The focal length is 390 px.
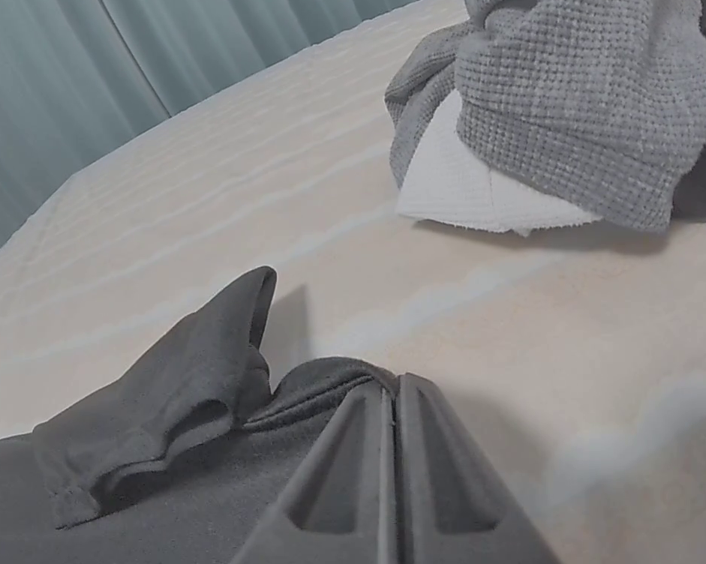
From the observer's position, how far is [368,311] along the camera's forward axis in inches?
6.41

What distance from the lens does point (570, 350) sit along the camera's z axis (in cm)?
11.3

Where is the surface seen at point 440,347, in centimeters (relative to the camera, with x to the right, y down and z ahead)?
(3.0, 2.4, 13.7)

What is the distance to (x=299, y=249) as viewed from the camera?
21.7 cm

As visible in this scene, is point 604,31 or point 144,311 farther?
point 144,311

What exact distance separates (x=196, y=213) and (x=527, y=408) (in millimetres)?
303

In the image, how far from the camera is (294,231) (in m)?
0.232

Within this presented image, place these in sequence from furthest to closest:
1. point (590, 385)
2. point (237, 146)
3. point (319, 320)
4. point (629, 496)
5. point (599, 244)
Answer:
point (237, 146), point (319, 320), point (599, 244), point (590, 385), point (629, 496)

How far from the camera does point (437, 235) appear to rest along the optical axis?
0.175 metres

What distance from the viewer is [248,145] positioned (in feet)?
1.350

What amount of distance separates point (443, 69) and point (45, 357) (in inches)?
13.82

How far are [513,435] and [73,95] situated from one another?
175.3 centimetres

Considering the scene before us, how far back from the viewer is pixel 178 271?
0.262 metres

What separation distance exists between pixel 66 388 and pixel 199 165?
1.002 feet

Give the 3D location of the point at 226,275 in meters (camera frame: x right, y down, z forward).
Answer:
(-0.075, -0.002, 0.230)

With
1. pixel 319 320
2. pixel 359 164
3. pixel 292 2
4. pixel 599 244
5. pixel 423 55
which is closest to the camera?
pixel 599 244

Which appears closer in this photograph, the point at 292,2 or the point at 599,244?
the point at 599,244

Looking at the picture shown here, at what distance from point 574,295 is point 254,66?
135.4 cm

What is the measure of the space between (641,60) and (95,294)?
1.245ft

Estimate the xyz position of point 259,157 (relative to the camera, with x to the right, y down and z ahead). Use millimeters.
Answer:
(-94, -119, 364)

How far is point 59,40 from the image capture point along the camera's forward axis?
1062 millimetres

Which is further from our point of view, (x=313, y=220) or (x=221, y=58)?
(x=221, y=58)

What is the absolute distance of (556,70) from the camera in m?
0.094
